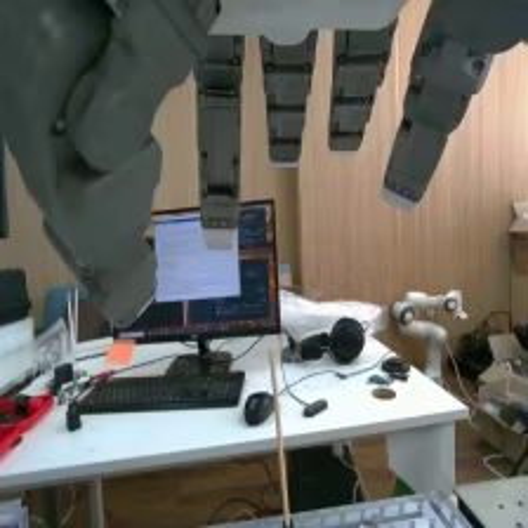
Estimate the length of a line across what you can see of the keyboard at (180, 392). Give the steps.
True span ≈ 42.7 cm
Edges: (80, 399), (240, 389)
Span in the image = √((240 - 80)² + (399 - 389)²) = 160 px
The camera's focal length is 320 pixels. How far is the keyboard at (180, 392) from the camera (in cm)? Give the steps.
Distance from the camera = focal length · true span / span in the image = 320 · 42.7 / 160 = 85.4 cm
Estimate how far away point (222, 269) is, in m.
1.021
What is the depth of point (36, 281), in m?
2.439
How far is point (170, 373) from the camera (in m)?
0.984
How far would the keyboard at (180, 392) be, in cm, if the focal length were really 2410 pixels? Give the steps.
Distance from the camera = focal length · true span / span in the image = 2410 · 42.7 / 160 = 643.2 cm
